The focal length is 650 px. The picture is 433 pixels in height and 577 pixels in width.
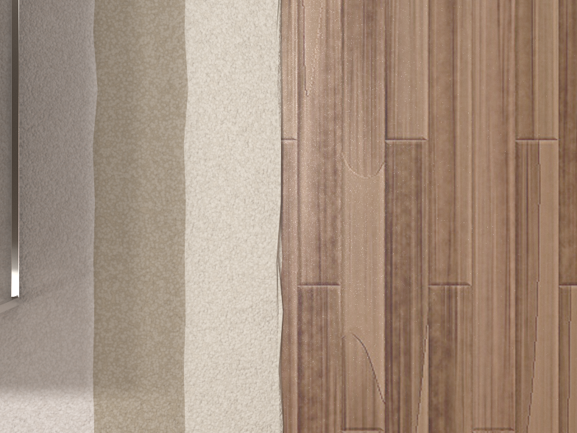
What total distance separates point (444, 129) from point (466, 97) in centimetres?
8

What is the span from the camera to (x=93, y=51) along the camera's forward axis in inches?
49.5

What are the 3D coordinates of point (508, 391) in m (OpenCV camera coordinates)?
(0.43, 0.34, 1.31)

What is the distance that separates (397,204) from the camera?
1.29 metres

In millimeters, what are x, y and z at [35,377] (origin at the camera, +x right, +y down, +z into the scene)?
(-496, 315, 1278)

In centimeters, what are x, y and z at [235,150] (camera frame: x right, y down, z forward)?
(-10, -13, 127)

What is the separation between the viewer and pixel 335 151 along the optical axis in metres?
1.29

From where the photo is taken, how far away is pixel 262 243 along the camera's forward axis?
50.2 inches

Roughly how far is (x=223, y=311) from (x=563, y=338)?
67 centimetres

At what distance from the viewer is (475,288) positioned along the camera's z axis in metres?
1.30

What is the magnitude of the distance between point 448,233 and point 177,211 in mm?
536

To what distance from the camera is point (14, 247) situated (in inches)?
49.6

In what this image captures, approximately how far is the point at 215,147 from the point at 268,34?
0.25 m

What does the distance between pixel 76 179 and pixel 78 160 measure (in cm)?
4

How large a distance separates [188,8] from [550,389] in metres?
1.03

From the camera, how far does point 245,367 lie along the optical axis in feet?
4.22

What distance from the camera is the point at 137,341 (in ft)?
4.20

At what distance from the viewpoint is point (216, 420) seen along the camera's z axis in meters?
1.29
